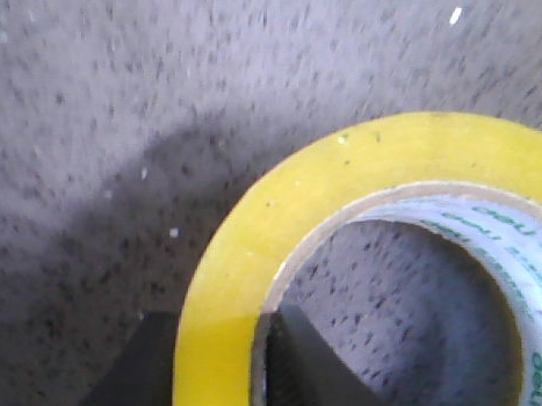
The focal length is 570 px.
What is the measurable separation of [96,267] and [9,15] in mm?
84

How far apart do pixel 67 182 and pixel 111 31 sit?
0.050 metres

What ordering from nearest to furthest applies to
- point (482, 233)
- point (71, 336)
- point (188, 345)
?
point (188, 345) < point (482, 233) < point (71, 336)

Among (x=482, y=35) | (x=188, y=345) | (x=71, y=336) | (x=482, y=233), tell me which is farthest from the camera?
(x=482, y=35)

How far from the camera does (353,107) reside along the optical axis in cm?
17.9

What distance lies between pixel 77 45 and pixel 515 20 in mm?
140

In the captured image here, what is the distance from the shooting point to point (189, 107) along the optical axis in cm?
17.5

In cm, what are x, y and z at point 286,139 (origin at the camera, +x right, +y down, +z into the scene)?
(0.5, -2.0, 17.6)

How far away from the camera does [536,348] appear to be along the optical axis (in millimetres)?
150

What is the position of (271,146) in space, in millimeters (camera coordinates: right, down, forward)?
(0, -17, 176)

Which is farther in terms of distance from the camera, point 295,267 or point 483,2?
point 483,2

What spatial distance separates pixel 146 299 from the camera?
166 millimetres

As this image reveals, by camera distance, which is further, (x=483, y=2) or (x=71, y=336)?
(x=483, y=2)

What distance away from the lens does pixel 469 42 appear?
0.612 ft

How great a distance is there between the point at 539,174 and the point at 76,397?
0.131 metres

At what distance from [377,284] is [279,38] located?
0.082m

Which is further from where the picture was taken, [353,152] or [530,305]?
[530,305]

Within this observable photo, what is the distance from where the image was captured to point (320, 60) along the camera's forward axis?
181mm

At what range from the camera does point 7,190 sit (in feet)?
0.547

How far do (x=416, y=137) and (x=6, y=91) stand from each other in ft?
0.413

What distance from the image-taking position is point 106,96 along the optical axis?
0.568 feet

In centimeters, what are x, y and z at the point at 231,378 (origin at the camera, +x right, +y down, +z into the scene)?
(-0.7, 3.2, 10.3)

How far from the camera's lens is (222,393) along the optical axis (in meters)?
0.103
